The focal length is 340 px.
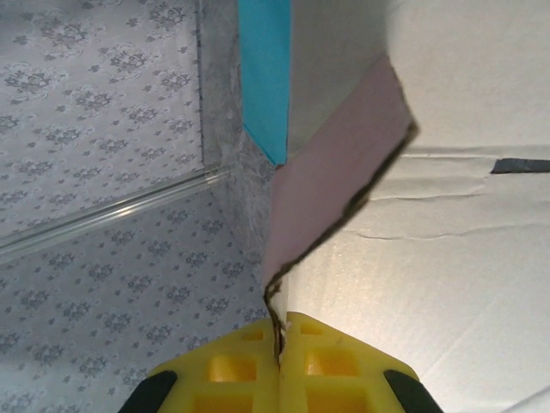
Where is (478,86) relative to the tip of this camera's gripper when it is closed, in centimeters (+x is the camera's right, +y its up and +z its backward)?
(8.2, 8.5, -4.3)

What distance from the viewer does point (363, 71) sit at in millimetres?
125

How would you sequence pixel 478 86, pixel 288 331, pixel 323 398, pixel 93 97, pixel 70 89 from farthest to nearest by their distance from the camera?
pixel 93 97
pixel 70 89
pixel 478 86
pixel 288 331
pixel 323 398

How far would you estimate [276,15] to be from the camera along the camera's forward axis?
22.1cm

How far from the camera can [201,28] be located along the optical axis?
44.5 cm

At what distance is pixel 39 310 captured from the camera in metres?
0.671

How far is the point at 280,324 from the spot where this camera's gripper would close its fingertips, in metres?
0.013

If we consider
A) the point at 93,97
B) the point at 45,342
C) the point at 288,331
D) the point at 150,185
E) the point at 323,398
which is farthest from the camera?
the point at 150,185

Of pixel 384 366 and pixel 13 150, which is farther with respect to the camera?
pixel 13 150

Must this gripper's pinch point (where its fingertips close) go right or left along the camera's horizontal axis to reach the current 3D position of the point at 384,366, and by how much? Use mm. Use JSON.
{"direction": "right", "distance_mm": 20}

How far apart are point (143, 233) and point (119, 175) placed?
0.496ft

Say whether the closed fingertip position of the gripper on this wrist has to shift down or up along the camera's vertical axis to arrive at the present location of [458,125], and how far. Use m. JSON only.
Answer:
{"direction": "up", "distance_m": 0.071}

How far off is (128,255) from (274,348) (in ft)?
2.476

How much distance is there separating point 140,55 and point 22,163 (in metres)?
0.277

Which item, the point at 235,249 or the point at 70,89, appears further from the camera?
the point at 235,249

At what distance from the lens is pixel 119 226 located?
2.533 feet

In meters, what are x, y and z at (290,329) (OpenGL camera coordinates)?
(0.003, -0.030, -0.082)

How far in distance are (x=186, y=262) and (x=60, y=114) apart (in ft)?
1.282

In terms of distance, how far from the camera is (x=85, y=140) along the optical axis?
573 mm

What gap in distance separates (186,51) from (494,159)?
0.481 meters

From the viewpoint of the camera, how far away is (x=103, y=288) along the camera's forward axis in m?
0.708

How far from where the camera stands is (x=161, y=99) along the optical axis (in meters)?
0.574

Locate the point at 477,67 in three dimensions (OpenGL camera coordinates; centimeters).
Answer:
(8.0, 5.5, -13.2)

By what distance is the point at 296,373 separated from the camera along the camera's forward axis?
63 mm

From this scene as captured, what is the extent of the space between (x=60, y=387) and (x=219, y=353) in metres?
0.739

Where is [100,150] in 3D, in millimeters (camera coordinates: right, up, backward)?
(-321, 104, -610)

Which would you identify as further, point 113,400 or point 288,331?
point 113,400
